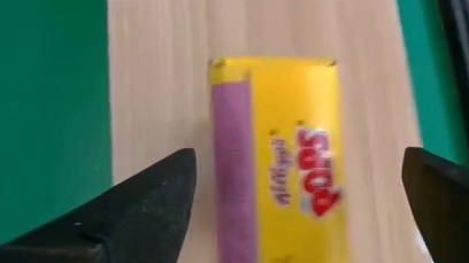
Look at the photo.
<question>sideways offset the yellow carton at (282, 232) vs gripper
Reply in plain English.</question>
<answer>My estimate is 8mm left.</answer>
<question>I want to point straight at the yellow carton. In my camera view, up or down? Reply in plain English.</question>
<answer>Go down to aim at the yellow carton.</answer>
